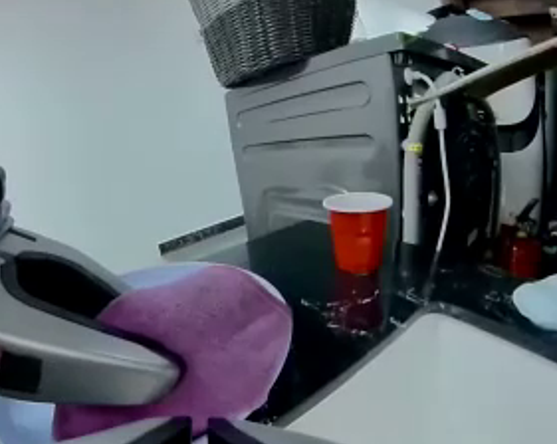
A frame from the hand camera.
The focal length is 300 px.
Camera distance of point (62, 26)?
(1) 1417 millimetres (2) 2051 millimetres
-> (1)
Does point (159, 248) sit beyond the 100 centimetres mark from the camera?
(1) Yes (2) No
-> (1)
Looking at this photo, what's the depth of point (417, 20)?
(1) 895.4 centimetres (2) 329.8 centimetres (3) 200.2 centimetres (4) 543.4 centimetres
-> (2)
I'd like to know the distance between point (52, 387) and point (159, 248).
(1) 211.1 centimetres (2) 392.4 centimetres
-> (1)
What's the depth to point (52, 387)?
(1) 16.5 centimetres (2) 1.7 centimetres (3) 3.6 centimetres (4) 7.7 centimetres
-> (4)
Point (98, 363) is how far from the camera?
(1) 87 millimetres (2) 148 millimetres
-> (1)
